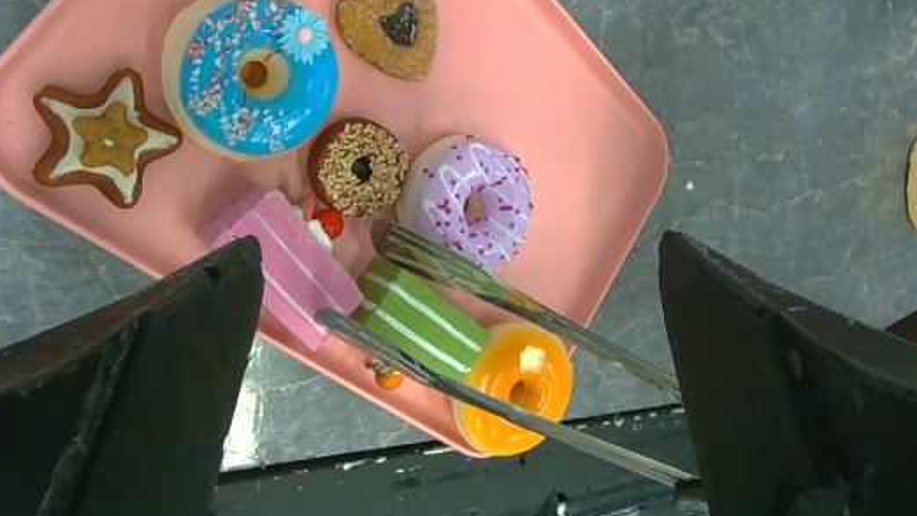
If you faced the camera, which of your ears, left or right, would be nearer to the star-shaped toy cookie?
Right

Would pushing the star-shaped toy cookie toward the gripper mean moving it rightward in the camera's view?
Yes

